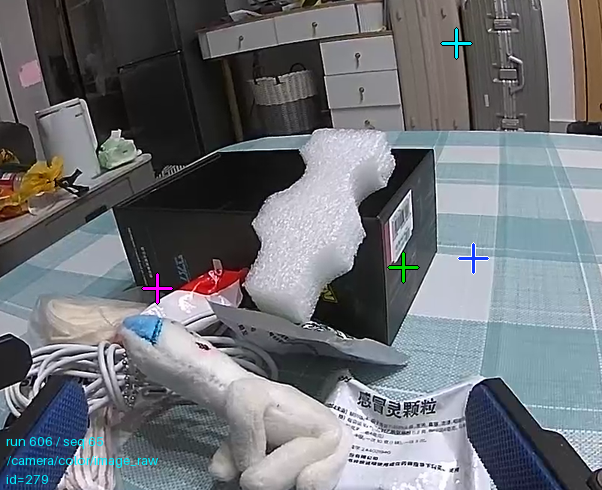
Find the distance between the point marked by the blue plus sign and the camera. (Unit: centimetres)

30.1

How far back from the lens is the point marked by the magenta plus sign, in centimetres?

29.2

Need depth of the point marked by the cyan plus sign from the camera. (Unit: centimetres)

171.0

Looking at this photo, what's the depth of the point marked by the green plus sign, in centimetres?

23.8

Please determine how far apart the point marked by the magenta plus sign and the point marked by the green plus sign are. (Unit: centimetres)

15.8

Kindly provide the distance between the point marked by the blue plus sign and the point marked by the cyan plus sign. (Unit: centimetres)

172.5

